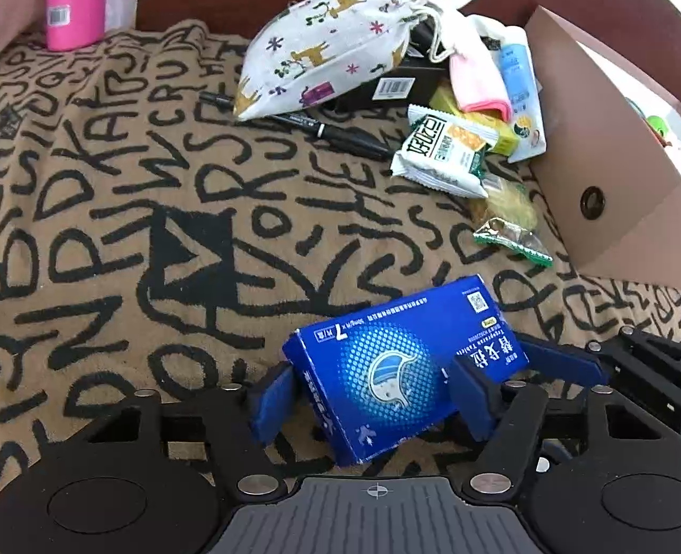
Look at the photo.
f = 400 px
### closest to cam between the spot at column 339, row 418 and the spot at column 234, row 318? Reply in plain English.
Going with the spot at column 339, row 418.

### Find the distance between the spot at column 475, row 223 and the spot at column 230, row 195. Use cm. Reply in plain English.
Roughly 15.8 centimeters.

### Need depth of the spot at column 230, row 195 from the camera. Use cm. Reply in plain English.
I'd say 21.0 centimeters.

### For this image, determine the depth of the spot at column 475, row 223. Use cm. Reply in plain English.
Estimated at 25.4 centimeters.

